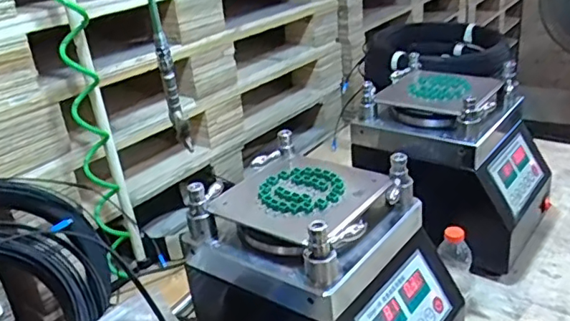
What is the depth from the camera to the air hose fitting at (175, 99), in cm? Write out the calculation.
Opposite edges: (158, 32), (188, 151)
True span across the view: about 18.7 cm
Apparent span = sqrt((188 - 158)^2 + (151 - 32)^2) = 123 px
Focal length: about 560 px
Distance = focal length * true span / apparent span = 560 * 18.7 / 123 = 85.1 cm
